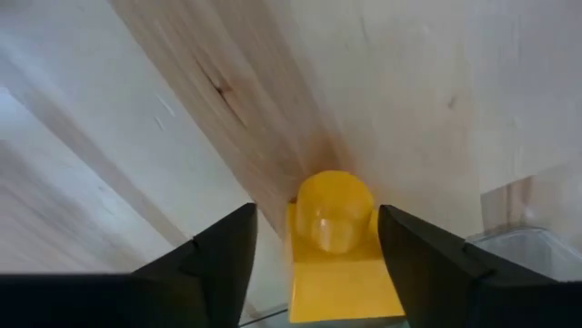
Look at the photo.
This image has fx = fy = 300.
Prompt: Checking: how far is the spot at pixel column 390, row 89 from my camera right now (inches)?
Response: approx. 4 inches

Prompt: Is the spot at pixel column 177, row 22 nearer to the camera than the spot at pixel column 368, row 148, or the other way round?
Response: the spot at pixel column 177, row 22

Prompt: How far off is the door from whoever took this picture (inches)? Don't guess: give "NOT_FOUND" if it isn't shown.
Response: NOT_FOUND

